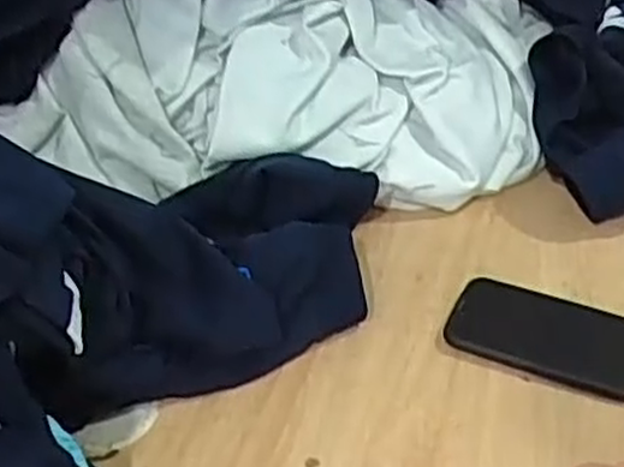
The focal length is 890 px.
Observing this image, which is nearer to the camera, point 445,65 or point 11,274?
point 11,274

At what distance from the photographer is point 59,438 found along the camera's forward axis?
22.65 inches

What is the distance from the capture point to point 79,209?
2.169ft

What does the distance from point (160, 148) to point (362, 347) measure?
264 millimetres

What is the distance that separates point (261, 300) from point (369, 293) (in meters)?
0.126

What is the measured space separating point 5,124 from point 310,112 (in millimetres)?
278

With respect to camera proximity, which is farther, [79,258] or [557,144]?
[557,144]

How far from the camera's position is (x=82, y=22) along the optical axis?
2.672 feet

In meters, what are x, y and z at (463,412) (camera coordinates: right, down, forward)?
(0.110, 0.131, 0.650)

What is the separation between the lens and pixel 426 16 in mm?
892

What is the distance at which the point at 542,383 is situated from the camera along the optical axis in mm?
661

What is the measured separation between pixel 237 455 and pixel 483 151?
0.372m

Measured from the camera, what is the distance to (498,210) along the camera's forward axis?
81.2cm

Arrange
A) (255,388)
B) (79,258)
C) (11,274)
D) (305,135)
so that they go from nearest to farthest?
(11,274) < (79,258) < (255,388) < (305,135)

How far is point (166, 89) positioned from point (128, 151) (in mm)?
68

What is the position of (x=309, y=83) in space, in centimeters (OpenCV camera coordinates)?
(-0.2, -13.7, 80.8)

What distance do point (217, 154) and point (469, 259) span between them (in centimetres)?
24.2

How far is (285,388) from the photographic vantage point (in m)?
0.680

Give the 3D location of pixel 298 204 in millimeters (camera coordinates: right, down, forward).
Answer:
(-12, -25, 783)

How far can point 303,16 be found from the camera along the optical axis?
82.9cm

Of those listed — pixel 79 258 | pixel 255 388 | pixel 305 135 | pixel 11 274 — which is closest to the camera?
pixel 11 274

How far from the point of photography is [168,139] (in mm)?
808

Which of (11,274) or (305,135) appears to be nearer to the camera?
(11,274)
